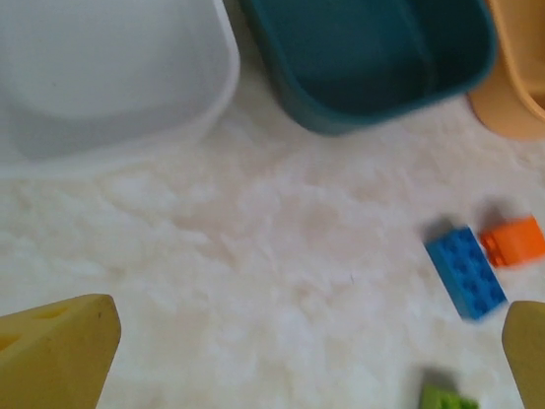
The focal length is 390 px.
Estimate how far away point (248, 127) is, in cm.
28.7
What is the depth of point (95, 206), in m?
0.252
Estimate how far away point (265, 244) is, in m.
0.272
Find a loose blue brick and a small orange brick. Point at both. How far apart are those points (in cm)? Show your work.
Loose blue brick: pixel (465, 271), depth ≈ 28.0 cm
Small orange brick: pixel (512, 239), depth ≈ 29.2 cm
Offset across the image ≈ 4.6 cm
Depth offset = 29.2 − 28.0 = 1.2 cm
Total distance = √(offset across the image² + depth offset²) = √(4.6² + 1.2²) = 4.8 cm
